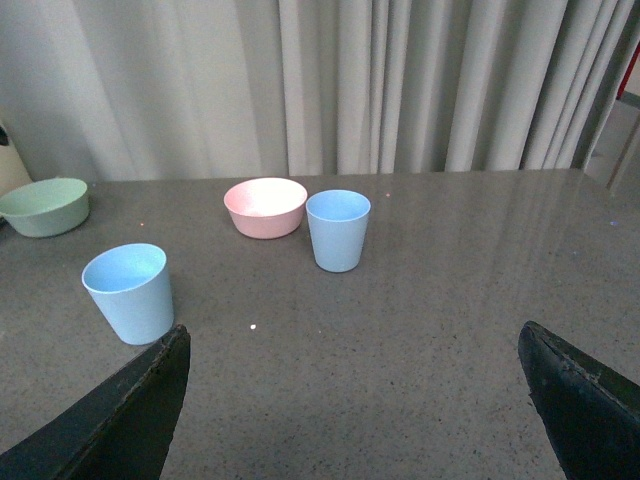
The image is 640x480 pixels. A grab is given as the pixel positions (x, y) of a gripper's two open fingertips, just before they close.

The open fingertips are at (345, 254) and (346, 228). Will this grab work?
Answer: Yes

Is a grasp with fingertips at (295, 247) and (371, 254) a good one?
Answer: No

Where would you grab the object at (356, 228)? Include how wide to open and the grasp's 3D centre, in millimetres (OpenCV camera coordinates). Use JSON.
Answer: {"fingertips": [[300, 234], [373, 240]], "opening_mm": 87, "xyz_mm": [19, -9, 474]}

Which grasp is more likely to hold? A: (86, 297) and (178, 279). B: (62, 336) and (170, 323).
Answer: A

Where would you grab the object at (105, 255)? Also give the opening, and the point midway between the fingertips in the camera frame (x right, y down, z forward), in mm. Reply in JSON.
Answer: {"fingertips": [[82, 303], [178, 273]], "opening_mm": 90, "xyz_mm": [-185, 43, 392]}

